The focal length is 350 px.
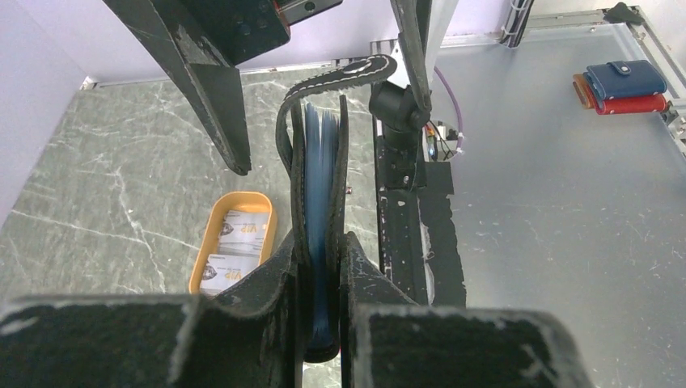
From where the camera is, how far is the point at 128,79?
2.835 ft

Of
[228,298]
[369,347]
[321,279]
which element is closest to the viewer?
[369,347]

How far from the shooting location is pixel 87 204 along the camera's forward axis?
65.6 cm

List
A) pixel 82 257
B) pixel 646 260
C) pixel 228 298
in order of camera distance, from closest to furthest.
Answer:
pixel 228 298
pixel 646 260
pixel 82 257

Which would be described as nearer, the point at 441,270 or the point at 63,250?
the point at 441,270

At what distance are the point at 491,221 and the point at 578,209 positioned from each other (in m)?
0.136

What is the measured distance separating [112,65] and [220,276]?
2.143 feet

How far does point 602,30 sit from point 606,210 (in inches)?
17.64

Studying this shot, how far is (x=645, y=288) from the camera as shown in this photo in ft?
1.563

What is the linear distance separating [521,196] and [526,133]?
0.431 feet

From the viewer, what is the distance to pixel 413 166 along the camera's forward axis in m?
0.599

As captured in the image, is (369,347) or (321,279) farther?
(321,279)

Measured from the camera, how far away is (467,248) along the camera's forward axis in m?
0.529

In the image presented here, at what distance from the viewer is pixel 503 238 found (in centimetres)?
53.1

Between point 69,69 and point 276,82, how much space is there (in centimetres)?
50.5

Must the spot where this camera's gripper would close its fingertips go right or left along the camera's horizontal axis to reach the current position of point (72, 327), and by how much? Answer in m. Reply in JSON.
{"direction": "left", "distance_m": 0.019}

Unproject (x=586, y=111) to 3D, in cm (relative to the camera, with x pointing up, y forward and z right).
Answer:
(15.6, 63.2, 44.8)

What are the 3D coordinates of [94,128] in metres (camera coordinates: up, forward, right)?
(0.147, 0.755, -0.542)

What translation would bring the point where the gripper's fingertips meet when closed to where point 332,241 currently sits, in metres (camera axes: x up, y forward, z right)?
(0.003, -0.034, 0.003)

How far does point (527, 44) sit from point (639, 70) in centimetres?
20.8

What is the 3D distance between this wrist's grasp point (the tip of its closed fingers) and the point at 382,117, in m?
0.426

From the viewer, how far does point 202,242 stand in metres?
0.547

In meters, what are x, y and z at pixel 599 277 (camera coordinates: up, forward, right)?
(-0.115, 0.489, 0.364)

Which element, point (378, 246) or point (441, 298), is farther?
point (378, 246)

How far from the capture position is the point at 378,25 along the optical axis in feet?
2.488

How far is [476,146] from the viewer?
0.619 metres

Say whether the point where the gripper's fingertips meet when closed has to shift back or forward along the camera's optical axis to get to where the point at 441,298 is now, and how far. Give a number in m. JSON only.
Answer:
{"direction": "forward", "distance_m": 0.345}
